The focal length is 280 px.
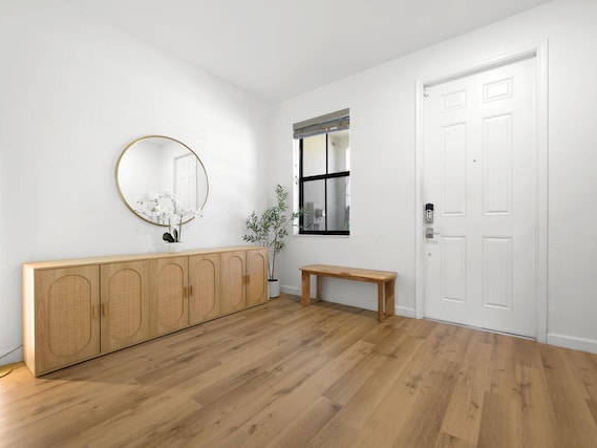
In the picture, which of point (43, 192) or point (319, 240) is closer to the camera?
point (43, 192)

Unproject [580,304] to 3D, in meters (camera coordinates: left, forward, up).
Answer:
(-2.23, 2.05, -0.64)

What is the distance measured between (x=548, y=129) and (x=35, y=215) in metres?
4.16

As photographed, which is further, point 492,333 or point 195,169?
point 195,169

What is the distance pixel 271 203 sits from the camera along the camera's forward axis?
13.9ft

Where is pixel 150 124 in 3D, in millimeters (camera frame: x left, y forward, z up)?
(1514, 2938, 1027)

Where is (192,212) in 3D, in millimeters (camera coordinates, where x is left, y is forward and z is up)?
(1167, 3141, 128)

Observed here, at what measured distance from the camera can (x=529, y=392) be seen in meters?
1.55

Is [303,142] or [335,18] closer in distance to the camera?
[335,18]

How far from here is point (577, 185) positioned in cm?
206

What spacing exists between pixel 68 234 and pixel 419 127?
134 inches

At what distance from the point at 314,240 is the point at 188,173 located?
5.82 feet

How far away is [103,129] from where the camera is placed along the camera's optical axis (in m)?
2.60

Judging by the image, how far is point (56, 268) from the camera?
198 cm

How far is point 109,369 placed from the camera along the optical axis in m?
1.99

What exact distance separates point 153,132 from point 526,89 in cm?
358

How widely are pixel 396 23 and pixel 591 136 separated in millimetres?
1869

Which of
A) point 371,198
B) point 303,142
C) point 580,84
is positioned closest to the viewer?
point 580,84

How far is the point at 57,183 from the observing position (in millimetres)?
2355

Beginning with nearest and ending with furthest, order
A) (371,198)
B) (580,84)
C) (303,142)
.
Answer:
(580,84) → (371,198) → (303,142)

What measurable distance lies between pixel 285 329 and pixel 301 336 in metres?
0.22

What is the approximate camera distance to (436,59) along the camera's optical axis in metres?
2.77

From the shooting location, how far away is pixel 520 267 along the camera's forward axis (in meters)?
2.34
